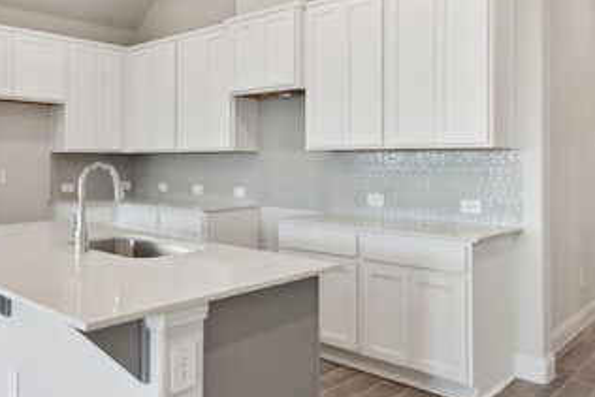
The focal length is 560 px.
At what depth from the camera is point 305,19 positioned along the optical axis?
12.6 ft

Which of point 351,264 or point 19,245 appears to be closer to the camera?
point 19,245

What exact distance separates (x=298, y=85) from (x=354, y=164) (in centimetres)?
70

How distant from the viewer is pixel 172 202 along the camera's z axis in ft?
16.8

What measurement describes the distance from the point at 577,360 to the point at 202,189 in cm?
324

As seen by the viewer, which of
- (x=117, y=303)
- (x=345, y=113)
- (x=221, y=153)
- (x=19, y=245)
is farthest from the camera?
(x=221, y=153)

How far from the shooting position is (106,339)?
1553 millimetres

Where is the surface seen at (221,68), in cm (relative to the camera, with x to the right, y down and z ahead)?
(-62, -106, 446)

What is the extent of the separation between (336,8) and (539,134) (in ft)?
4.83

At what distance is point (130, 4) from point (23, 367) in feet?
13.8

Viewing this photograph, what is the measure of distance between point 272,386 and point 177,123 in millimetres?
3279

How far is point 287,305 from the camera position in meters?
2.09

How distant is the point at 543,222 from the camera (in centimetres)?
332

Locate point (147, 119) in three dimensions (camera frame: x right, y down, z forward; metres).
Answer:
(-1.40, -0.75, 5.14)

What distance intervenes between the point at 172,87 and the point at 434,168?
8.05 ft

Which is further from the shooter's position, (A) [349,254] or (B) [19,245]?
(A) [349,254]

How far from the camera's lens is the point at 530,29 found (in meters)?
3.26

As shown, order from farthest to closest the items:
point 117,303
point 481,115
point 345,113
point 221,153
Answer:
point 221,153
point 345,113
point 481,115
point 117,303

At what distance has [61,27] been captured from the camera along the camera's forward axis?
5271 mm

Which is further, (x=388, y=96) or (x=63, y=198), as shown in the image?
(x=63, y=198)

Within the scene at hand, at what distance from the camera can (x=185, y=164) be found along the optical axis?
5.39 meters

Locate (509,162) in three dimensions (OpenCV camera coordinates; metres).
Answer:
(1.23, -0.22, 3.37)

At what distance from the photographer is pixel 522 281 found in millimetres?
3413
